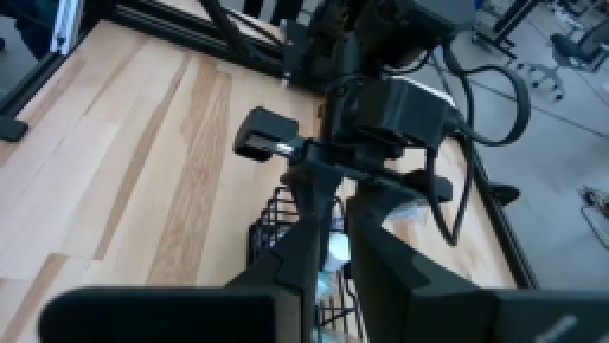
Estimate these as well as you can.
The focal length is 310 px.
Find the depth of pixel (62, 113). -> About 367 mm from the camera.
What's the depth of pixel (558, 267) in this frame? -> Pixel (558, 267) sits about 2058 mm away.
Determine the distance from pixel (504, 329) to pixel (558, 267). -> ~2700 mm
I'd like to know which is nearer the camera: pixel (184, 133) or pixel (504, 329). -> Looks like pixel (504, 329).
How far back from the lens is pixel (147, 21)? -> Somewhere near 500 mm.
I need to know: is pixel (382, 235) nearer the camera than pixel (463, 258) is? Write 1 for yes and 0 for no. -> 1
